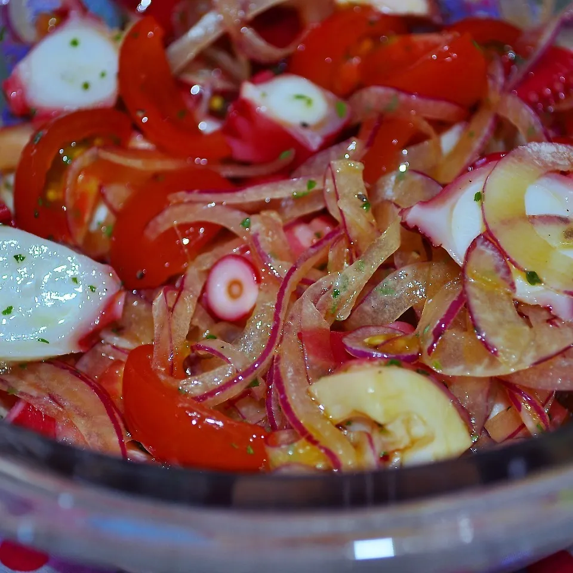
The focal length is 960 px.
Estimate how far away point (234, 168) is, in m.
0.245
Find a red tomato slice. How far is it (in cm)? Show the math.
Position in the image: (160, 97)
Edges: (125, 35), (194, 157)
Apparent size = √((194 − 125)² + (157 − 35)²) = 140 px
Physical size ≈ 3.7 cm
Distance = focal length × physical size / apparent size = 960 × 3.7 / 140 = 25.4 cm
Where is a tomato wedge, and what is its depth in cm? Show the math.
Position in the image: (185, 423)
Edges: (123, 384), (258, 470)
Apparent size = √((258 − 123)² + (470 − 384)²) = 160 px
Physical size ≈ 3.2 cm
Distance = focal length × physical size / apparent size = 960 × 3.2 / 160 = 19.2 cm
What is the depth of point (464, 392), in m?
0.190
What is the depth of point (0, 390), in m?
0.208
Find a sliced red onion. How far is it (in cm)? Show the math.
Position in the image: (259, 331)
Edges: (207, 403), (337, 230)
Apparent size = √((337 − 207)² + (403 − 230)²) = 216 px
Physical size ≈ 4.6 cm
Distance = focal length × physical size / apparent size = 960 × 4.6 / 216 = 20.4 cm
